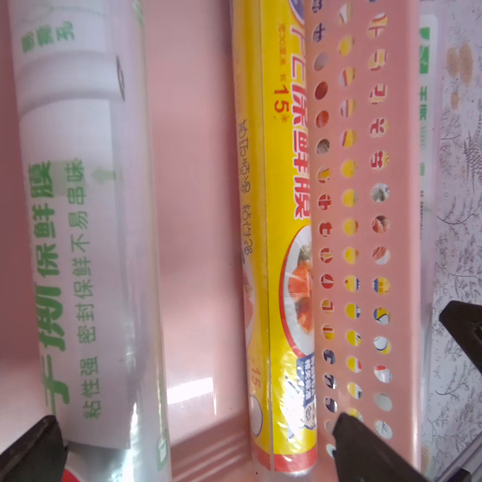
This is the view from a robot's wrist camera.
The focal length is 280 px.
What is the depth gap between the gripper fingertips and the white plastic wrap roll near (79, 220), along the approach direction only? About 2.1 cm.
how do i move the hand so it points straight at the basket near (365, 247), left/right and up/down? Right 8.6 cm, up 2.6 cm.
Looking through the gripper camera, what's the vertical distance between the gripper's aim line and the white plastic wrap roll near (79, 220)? Up 5.9 cm.
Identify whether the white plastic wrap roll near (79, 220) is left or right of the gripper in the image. Left.
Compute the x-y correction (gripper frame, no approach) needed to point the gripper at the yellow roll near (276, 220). Right 3.9 cm, up 3.8 cm.
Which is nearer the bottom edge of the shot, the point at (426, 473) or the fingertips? The point at (426, 473).
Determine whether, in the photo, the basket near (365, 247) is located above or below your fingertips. Above.
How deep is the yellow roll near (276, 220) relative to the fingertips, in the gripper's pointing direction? About 8.3 cm.
